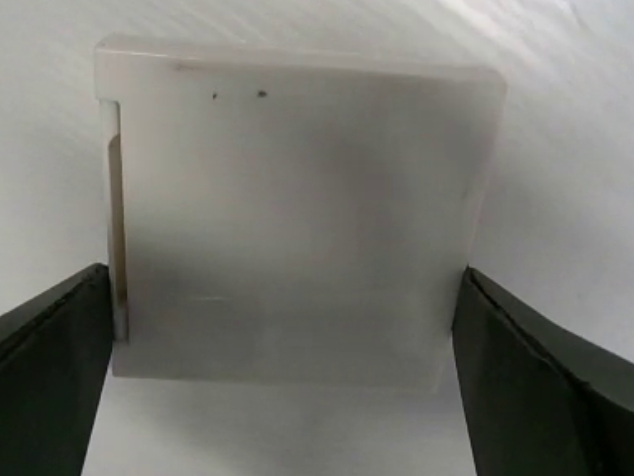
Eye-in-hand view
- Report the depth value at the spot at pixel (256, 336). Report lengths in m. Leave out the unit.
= 0.156
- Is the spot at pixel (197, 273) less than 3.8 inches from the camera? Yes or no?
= No.
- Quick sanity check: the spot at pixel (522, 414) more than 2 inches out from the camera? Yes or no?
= Yes.
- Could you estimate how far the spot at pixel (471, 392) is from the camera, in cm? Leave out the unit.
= 13.0
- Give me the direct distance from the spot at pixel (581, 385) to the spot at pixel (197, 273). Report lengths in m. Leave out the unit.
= 0.090
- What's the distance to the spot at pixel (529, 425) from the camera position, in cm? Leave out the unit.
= 9.7
